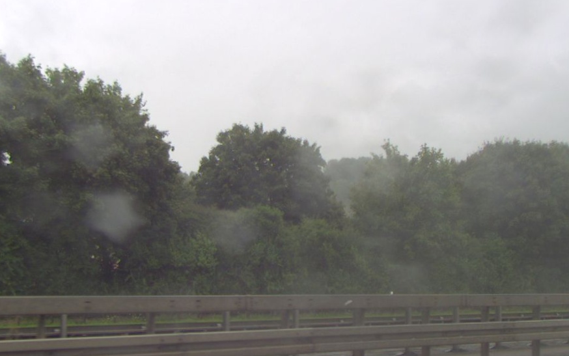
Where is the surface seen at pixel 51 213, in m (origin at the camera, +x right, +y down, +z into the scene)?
(-10.71, 1.54, 28.77)

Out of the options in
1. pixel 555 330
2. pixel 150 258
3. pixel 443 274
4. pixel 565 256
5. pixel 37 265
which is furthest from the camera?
pixel 565 256

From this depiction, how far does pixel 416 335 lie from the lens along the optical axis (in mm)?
9068

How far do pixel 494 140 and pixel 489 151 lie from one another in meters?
1.26

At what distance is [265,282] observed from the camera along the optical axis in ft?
114

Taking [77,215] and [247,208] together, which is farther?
[247,208]

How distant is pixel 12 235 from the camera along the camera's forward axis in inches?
1089

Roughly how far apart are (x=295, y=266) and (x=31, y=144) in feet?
52.6

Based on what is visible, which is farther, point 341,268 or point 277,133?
point 277,133

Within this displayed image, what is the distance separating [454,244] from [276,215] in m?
14.5

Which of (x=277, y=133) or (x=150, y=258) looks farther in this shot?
(x=277, y=133)

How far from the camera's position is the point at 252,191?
161 ft

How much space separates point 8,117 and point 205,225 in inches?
443

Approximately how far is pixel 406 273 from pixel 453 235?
16.3ft

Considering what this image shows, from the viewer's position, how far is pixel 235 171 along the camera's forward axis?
43.3m

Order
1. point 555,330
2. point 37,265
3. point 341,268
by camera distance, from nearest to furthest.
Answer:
point 555,330 → point 37,265 → point 341,268

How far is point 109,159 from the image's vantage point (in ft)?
94.7

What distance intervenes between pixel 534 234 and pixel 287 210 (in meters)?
19.0

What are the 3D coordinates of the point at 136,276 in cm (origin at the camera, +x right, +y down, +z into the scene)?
(-733, 465, 3085)

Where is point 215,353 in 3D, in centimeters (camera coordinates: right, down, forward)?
(-80, 193, 715)

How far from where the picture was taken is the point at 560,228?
161 ft

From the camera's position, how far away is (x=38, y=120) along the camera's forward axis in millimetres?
30235

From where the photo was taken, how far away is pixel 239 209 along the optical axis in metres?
35.7
